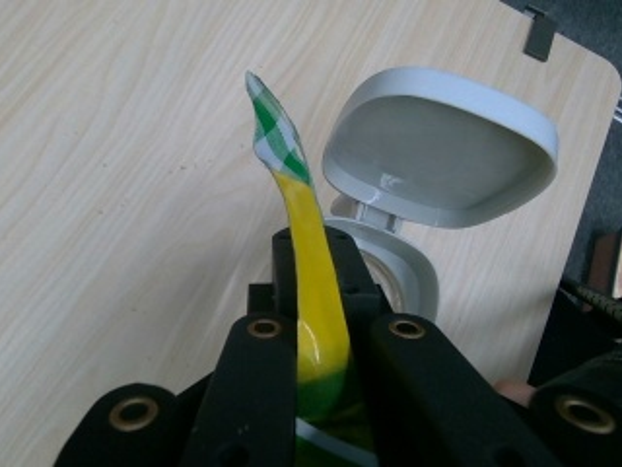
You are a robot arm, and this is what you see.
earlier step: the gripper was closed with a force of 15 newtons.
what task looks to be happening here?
the gripper seems to be moving a packet near an open container, maybe to put it in or pour from it.
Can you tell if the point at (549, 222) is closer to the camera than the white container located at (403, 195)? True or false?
false
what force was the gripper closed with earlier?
it was closed with a force of 15 newtons.
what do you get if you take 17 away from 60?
43
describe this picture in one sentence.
a black gripper holds a shiny yellow and green packet over a pale wood-look tabletop, next to a white container with its lid open.
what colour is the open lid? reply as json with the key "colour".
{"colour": "white"}
